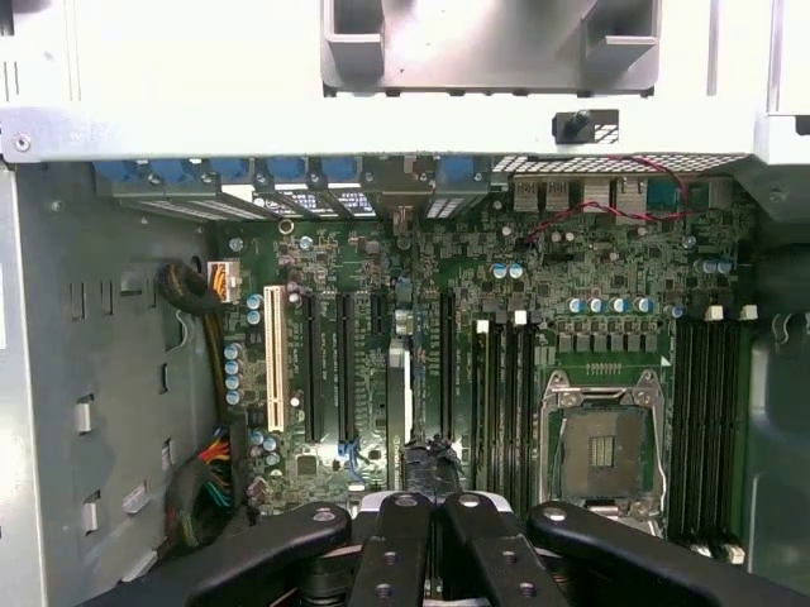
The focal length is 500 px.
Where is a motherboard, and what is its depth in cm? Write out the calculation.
Position in the image: (508, 344)
Opposite edges: (226, 353), (712, 356)
Apparent span = sqrt((712 - 226)**2 + (356 - 353)**2) = 486 px
Actual span ~ 29.3 cm
Depth = focal length * actual span / apparent span = 500 * 29.3 / 486 = 30.1 cm
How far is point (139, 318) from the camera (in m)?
0.223
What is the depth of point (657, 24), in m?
0.261
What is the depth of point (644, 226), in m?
0.295
